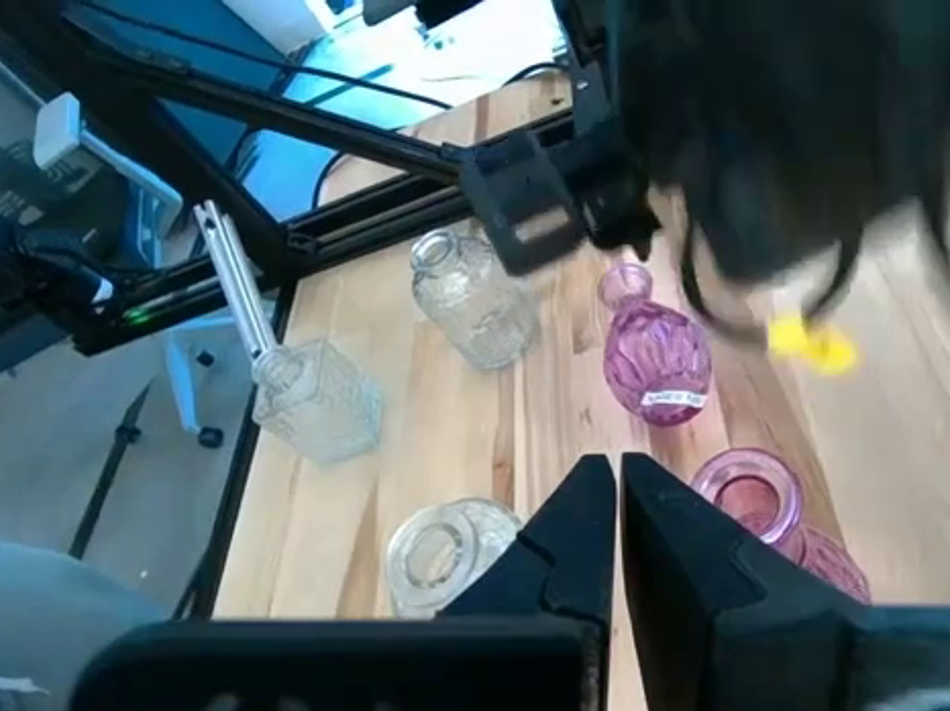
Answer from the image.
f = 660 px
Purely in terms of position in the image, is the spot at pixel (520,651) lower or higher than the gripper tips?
lower

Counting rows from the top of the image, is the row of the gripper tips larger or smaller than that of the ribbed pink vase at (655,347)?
larger

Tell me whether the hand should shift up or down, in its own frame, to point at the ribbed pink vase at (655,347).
down

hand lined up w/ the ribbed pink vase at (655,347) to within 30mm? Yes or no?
no

